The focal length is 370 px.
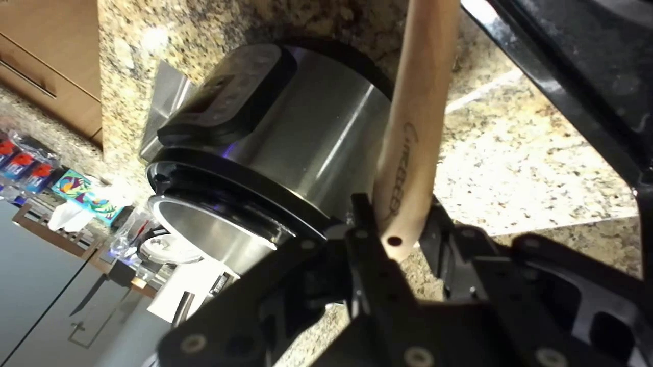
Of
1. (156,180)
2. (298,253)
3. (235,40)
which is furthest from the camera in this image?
(235,40)

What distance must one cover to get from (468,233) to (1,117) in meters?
1.550

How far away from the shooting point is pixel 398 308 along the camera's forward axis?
0.277 ft

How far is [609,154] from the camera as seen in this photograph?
27.0 centimetres

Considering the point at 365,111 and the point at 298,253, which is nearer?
the point at 298,253

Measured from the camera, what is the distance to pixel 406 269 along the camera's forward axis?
25.17 inches

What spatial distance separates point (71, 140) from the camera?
1116mm

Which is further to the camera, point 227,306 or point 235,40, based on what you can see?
point 235,40

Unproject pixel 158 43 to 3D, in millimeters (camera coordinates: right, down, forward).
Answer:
(-233, -194, 512)

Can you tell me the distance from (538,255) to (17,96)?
137.1 centimetres

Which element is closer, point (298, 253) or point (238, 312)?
point (238, 312)

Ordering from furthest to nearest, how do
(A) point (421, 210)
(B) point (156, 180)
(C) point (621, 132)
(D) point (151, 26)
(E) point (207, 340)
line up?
1. (D) point (151, 26)
2. (B) point (156, 180)
3. (C) point (621, 132)
4. (A) point (421, 210)
5. (E) point (207, 340)

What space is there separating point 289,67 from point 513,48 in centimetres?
17.5

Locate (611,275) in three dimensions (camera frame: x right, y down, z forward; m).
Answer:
(0.079, 0.025, 0.105)

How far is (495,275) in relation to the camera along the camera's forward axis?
0.320 feet

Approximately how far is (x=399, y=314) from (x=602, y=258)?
1.351ft

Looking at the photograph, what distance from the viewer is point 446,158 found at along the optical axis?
1.458 feet

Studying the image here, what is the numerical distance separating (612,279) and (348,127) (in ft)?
0.781

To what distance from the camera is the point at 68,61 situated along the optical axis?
3.786 feet

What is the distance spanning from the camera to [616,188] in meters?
0.372

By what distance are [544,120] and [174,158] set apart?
1.073ft

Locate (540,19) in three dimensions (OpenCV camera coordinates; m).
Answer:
(0.127, -0.100, 0.226)

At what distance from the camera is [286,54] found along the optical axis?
328mm
